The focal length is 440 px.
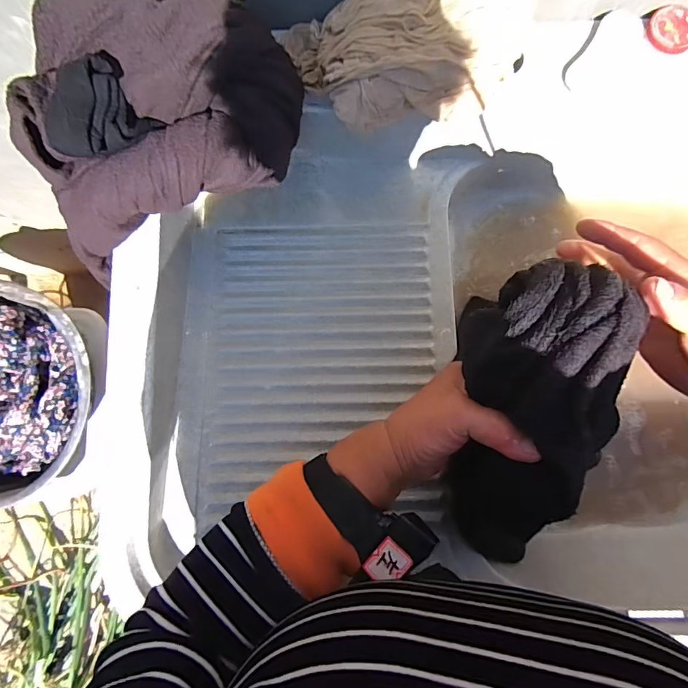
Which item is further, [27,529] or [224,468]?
[27,529]

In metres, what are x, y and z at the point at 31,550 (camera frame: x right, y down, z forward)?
(-0.801, 0.528, 1.144)

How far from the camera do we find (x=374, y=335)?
1.475 feet

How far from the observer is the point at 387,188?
1.636 ft

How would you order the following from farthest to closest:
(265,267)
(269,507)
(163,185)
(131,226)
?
(265,267), (131,226), (163,185), (269,507)

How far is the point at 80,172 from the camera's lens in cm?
34.8

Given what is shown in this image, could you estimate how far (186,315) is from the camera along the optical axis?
458mm

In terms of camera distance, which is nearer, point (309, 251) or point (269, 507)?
point (269, 507)

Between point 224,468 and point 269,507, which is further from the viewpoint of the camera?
point 224,468

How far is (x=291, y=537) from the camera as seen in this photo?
0.286m

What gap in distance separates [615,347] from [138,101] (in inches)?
14.62

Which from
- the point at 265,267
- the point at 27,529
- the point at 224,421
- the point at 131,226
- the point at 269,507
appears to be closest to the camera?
the point at 269,507

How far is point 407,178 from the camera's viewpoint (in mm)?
495

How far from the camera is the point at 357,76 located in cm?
35.2

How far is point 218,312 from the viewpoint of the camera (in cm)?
46.0

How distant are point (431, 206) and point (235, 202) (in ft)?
0.725

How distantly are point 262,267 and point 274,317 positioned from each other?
0.198 feet

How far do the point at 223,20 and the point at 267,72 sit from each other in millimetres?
44

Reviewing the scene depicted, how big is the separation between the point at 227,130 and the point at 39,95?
135 mm

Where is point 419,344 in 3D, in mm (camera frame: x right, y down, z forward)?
(77, -1, 447)

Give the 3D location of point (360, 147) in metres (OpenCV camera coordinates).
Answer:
(0.019, -0.223, 0.493)

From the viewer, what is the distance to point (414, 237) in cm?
48.2

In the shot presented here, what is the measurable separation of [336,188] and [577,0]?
11.02 inches
